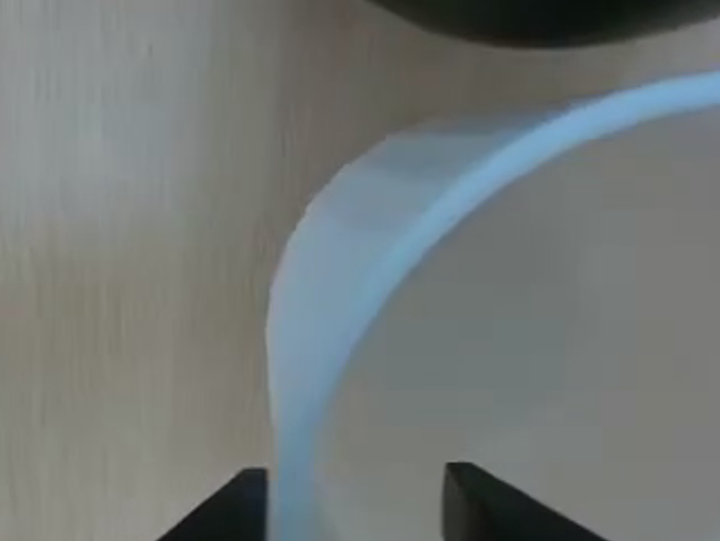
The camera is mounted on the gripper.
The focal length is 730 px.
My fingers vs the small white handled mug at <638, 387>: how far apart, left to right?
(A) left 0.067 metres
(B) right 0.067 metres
B

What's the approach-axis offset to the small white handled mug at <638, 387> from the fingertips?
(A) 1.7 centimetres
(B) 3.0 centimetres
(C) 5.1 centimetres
C

